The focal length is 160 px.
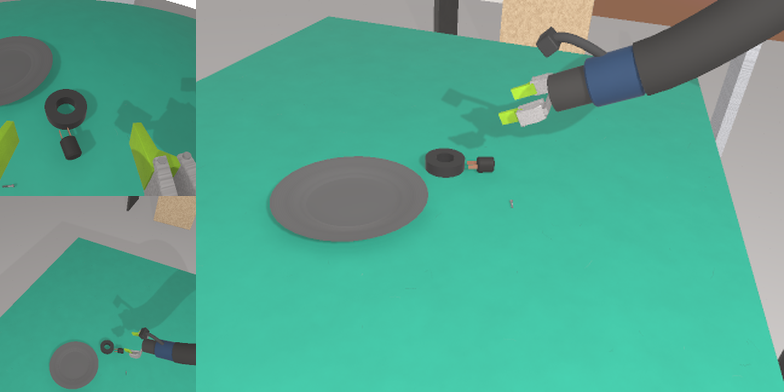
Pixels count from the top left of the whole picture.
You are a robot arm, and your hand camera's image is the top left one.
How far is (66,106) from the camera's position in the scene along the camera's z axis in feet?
0.848

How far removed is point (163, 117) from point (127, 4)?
59.0cm

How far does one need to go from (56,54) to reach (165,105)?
26.1 centimetres

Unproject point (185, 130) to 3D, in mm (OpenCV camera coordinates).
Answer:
(164, 64, 256)

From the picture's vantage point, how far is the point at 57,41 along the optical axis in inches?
14.63

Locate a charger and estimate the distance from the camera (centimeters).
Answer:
[70, 147], 19.0 centimeters

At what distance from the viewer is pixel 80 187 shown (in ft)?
0.604

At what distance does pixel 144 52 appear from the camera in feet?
1.275

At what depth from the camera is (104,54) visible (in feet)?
1.181

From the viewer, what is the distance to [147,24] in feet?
1.679

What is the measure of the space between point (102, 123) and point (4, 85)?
7.79 inches

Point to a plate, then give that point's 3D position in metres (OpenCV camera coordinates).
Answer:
(4, 71), at (-0.195, -0.052, 0.281)

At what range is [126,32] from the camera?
0.445 metres

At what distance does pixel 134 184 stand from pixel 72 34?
381 mm

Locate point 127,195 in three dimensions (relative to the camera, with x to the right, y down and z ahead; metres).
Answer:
(0.042, 0.135, 0.183)

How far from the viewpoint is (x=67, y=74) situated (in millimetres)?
303
